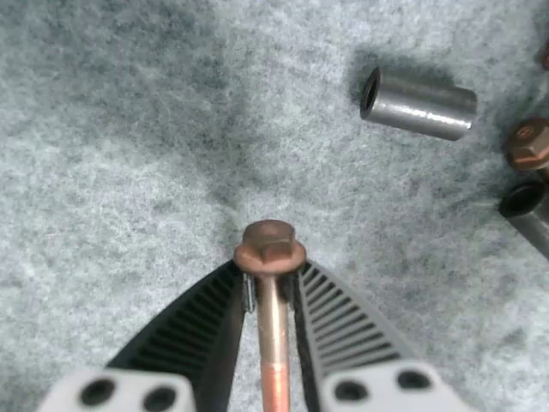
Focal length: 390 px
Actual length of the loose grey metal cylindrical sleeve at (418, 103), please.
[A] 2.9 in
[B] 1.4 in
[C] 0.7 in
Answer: [B]
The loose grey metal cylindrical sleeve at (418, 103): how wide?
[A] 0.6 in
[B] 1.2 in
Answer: [A]
